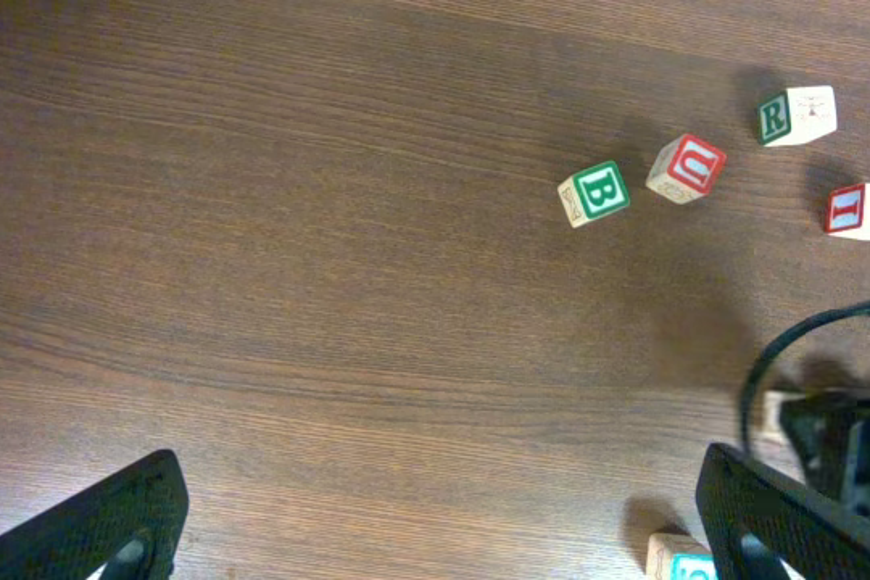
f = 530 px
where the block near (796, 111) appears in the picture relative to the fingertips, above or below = Above
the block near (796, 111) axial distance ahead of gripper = 275 millimeters
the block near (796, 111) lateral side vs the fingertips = Right
